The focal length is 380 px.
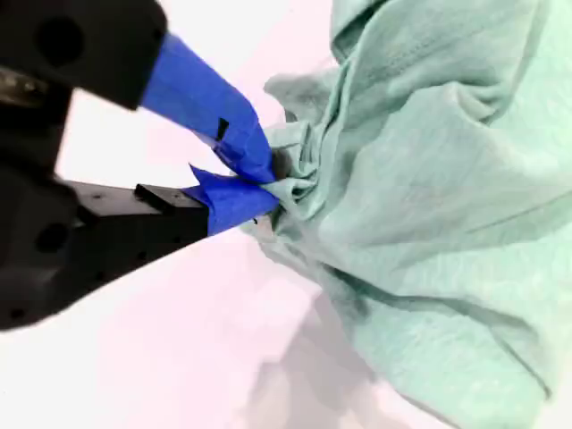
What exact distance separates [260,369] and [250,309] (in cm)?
2.6

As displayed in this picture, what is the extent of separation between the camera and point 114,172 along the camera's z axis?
25.8 centimetres

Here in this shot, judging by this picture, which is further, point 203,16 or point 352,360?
point 203,16

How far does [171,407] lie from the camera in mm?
194

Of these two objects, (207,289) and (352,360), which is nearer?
(352,360)

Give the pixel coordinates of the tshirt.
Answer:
[438,205]

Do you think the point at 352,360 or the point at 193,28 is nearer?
the point at 352,360

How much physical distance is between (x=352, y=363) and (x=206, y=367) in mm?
81

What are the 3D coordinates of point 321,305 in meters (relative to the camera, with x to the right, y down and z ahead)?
(0.006, 0.042, 0.146)

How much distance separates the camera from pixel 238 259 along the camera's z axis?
17.8cm

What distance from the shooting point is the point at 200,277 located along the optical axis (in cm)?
19.3

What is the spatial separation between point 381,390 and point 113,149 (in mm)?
231

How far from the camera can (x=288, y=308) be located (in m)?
0.16

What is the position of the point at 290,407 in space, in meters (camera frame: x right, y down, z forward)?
(-0.006, 0.085, 0.149)

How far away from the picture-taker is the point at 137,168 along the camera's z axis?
243mm

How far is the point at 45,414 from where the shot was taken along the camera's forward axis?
271mm

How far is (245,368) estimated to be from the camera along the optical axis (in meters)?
0.17

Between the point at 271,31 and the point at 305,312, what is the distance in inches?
5.60
